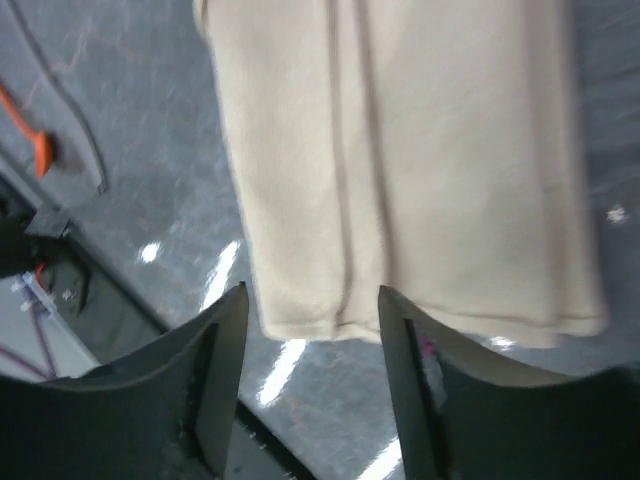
how far is the spot at [55, 208] from the spot at [174, 275] in real life
Roughly is fine. Don't use digits.
one hundred eighty-six millimetres

Depth of the spot at [63, 28] from the viewer? Roughly is fine. Don't use digits.
three hundred ten millimetres

I need the depth offset of the spot at [63, 369] relative to the spot at [337, 76], please. Roughly is fine. Don't use digits.
two hundred eighty-seven millimetres

How much more distant than the spot at [174, 275] is the spot at [55, 208]? Roughly is fine. Don't use digits.
eighty-five millimetres

Need depth of the spot at [322, 46] from the camera. Roughly is fine. Don't use digits.
one hundred ninety-one millimetres

